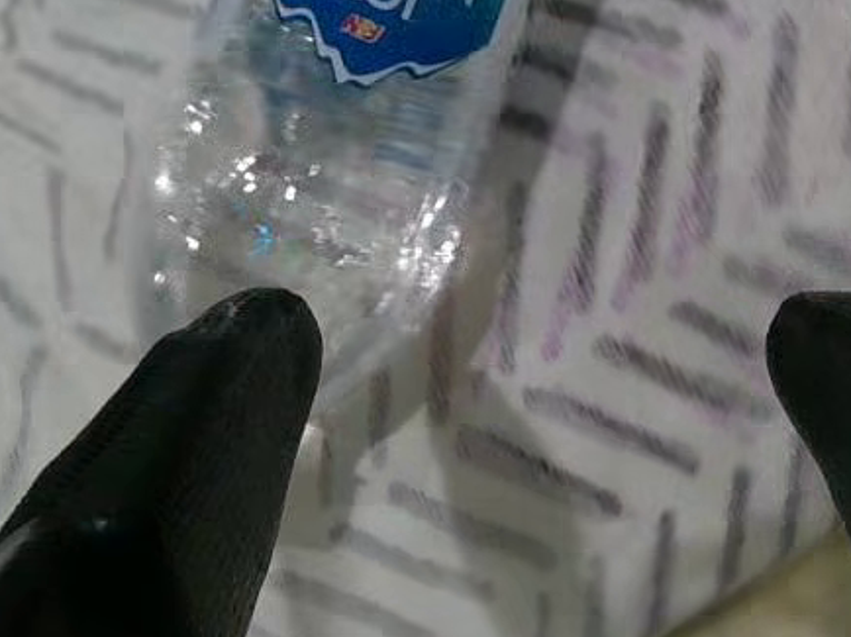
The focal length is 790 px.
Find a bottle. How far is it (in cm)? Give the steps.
Pixel: (310, 163)
Edges: (206, 16), (492, 115)
Size in the image = √((492 − 206)² + (115 − 16)²) = 303 px
Real size ≈ 5.2 cm
Distance from the camera = focal length × real size / size in the image = 790 × 5.2 / 303 = 13.6 cm
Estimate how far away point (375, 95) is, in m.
0.131
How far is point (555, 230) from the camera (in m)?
0.162
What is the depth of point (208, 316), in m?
0.091
